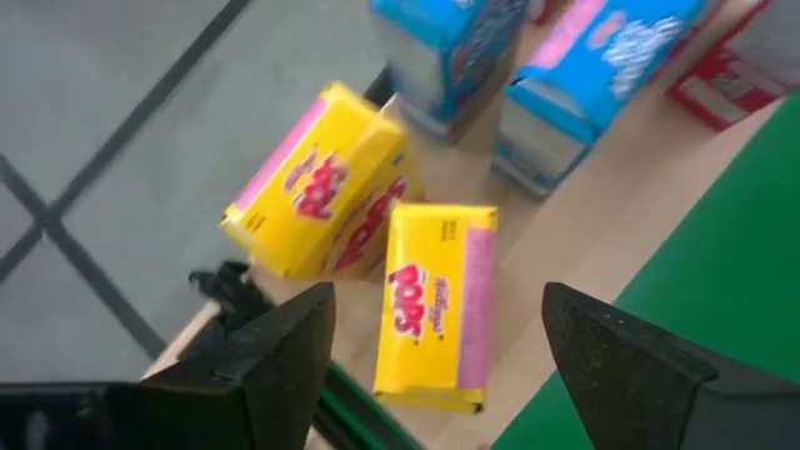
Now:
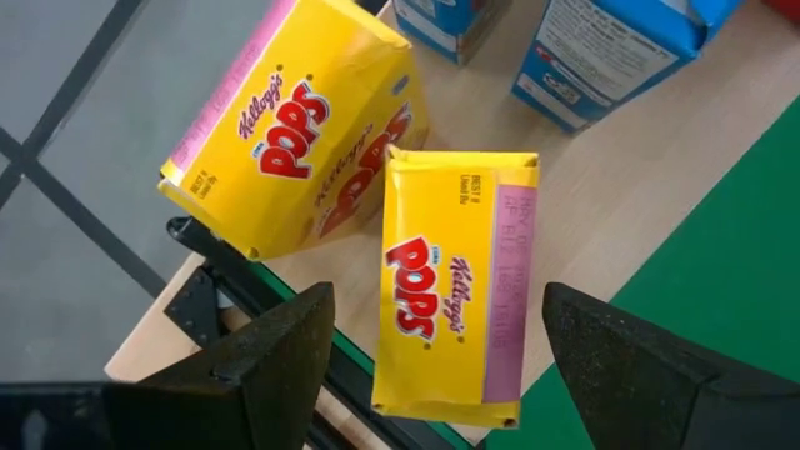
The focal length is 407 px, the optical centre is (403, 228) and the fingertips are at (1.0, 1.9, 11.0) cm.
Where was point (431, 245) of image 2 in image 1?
[421, 269]
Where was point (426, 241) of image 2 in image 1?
[418, 266]
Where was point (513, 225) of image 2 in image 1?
[478, 256]
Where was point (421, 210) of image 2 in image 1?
[414, 244]
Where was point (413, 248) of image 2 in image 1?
[408, 270]
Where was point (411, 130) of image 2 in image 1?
[409, 193]
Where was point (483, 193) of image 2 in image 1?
[457, 233]
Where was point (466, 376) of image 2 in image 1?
[445, 366]
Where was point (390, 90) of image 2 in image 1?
[390, 163]
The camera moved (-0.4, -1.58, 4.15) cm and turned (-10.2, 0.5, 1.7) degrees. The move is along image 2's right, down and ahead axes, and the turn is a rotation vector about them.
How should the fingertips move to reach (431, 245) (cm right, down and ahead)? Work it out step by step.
Match in image 1: (421, 269)
Lens distortion: small
Without the rotation = (421, 269) rotated by (10.2, -0.5, -1.7) degrees = (418, 196)
Disparity in y = 196 - 245 = -49 px
Pixels from centre = 196 - 228 = -32 px
Depth = (focal length * move down - pixels from centre * move ahead) / disparity = (407 * (-1.58) - (-32) * 4.15) / (-49) = (-643.06 - (-132.8)) / (-49) = -510.26 / (-49) = 10.4 cm
Right of the camera = (x - centre x) * depth / focal length = (431 - 403) * 10.4 / 407 = 0.7 cm
Down from the camera = (y - centre y) * depth / focal length = (245 - 228) * 10.4 / 407 = 0.4 cm
Offset = (right, down, depth) - fingertips = (0.7, 0.4, 10.4) - (1.0, 1.9, 11.0) = (-0.3, -1.5, -0.6) cm
Between the fingers? maybe
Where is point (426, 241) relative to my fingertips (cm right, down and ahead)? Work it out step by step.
Match in image 1: (418, 266)
Lens distortion: small
Without the rotation = (418, 266) rotated by (10.2, -0.5, -1.7) degrees = (414, 193)
Disparity in y = 193 - 241 = -48 px
Pixels from centre = 193 - 228 = -35 px
Depth = (focal length * move down - pixels from centre * move ahead) / disparity = (407 * (-1.58) - (-35) * 4.15) / (-48) = (-643.06 - (-145.25)) / (-48) = -497.81 / (-48) = 10.4 cm
Right of the camera = (x - centre x) * depth / focal length = (426 - 403) * 10.4 / 407 = 0.6 cm
Down from the camera = (y - centre y) * depth / focal length = (241 - 228) * 10.4 / 407 = 0.3 cm
Offset = (right, down, depth) - fingertips = (0.6, 0.3, 10.4) - (1.0, 1.9, 11.0) = (-0.4, -1.6, -0.6) cm
Between the fingers? maybe
